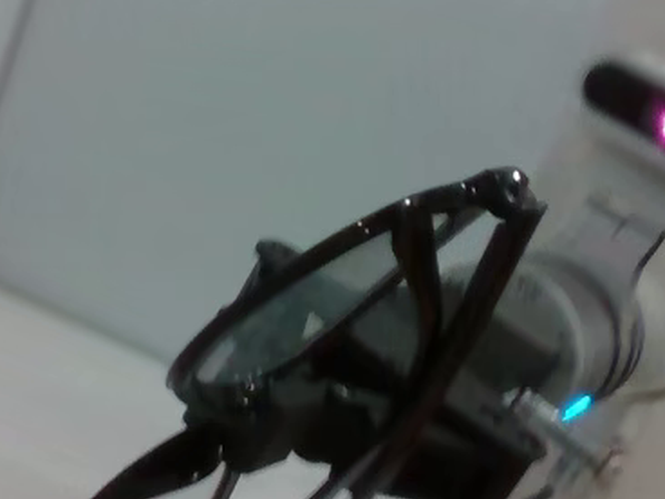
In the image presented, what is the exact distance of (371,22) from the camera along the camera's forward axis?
0.792 m

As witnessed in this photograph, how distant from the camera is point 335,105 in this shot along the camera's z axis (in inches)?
31.54

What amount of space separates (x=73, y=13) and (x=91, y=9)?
0.57 inches

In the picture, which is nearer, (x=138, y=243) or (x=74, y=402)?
(x=74, y=402)

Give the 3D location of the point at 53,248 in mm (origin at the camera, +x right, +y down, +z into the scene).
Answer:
(-217, -1, 843)

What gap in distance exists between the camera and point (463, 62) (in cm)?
78.7

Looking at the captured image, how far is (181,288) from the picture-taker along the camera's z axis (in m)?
0.831

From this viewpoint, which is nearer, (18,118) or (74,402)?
(74,402)

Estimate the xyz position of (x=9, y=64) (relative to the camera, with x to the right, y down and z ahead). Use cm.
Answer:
(-24.7, -14.2, 83.0)

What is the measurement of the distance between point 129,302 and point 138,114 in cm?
14.4

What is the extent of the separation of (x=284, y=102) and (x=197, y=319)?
0.177 m

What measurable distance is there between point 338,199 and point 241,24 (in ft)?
0.484

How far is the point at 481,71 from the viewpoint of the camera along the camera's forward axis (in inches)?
30.97

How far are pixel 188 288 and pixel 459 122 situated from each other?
236mm

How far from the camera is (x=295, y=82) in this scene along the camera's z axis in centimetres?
80.3

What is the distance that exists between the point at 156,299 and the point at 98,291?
0.047 m

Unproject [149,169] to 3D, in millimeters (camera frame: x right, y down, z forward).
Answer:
(-139, -61, 825)

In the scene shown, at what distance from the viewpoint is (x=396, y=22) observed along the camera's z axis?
0.790m

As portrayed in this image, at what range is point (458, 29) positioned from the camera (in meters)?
0.785

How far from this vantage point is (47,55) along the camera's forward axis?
82.8cm

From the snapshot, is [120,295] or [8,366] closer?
[8,366]
